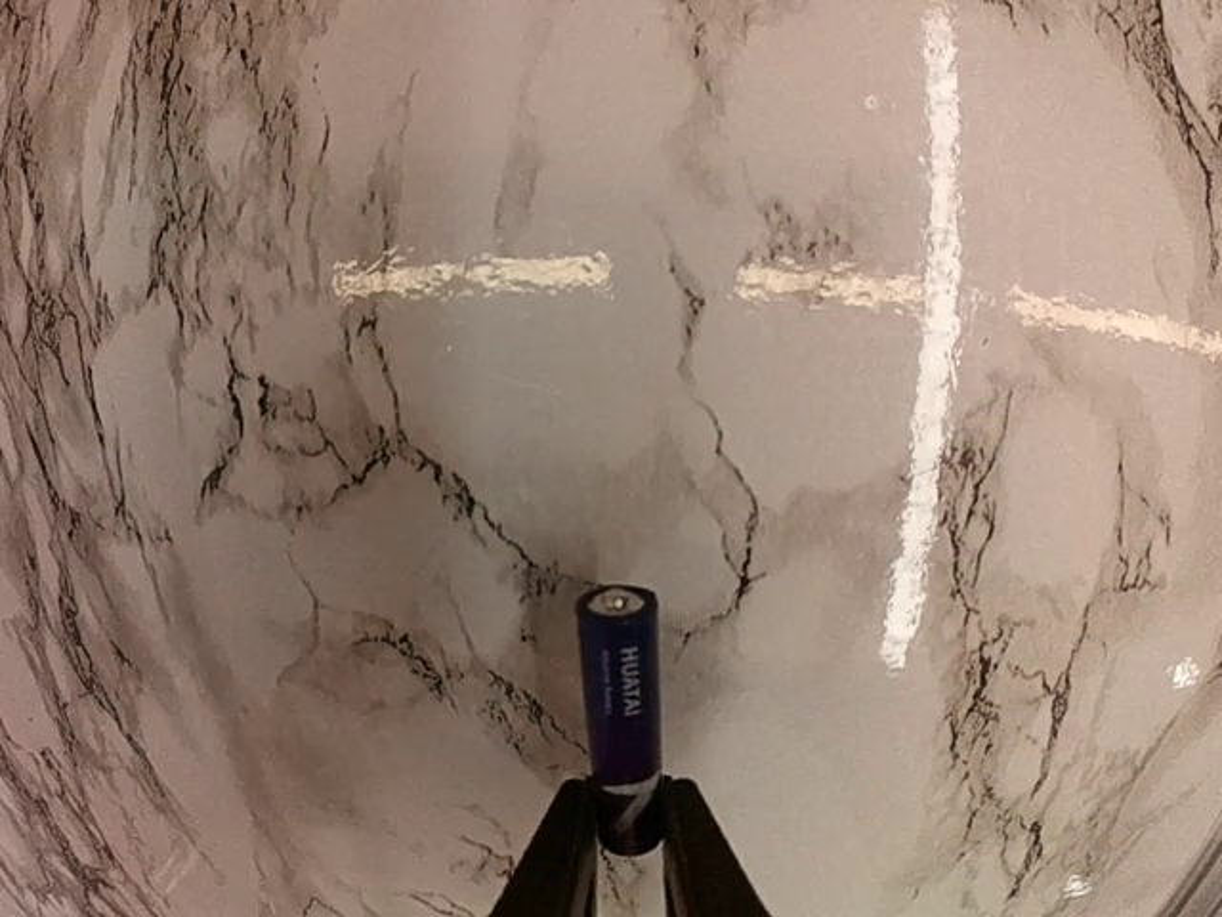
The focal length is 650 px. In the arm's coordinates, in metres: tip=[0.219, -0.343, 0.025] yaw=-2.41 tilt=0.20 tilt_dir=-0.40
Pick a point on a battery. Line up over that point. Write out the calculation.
Battery: pixel (617, 616)
Going straight down, the gripper lands at: (629, 807)
Offset right in the image ≈ 0.000 m
Offset up in the image ≈ 0.035 m
Image right, in the arm's axes = (cos(yaw), sin(yaw)) = (cos(-2.41), sin(-2.41)) = (-0.744, -0.668)
Image up, in the arm's axes = (-sin(yaw), cos(yaw)) = (0.668, -0.744)
Move = offset right * image right + offset up * image up = 0.000 * (-0.744, -0.668) + 0.035 * (0.668, -0.744) = (0.023, -0.026) m
New position = tip + move = (0.219, -0.343) + (0.023, -0.026) = (0.242, -0.369) m
Distance to move = sqrt(0.023^2 + (-0.026)^2) = 0.035 m
Lined up before the move (within 0.02 m)? 0.035 >= 0.02, so no
